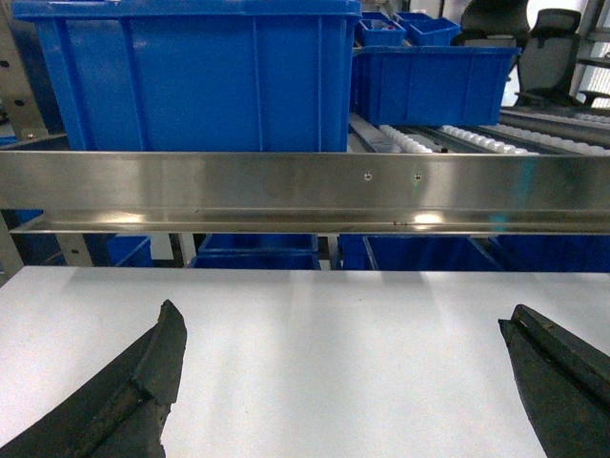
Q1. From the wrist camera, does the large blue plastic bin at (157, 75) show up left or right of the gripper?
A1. left

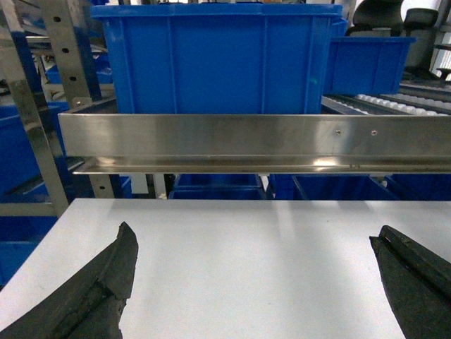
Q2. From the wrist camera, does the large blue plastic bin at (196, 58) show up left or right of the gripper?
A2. left

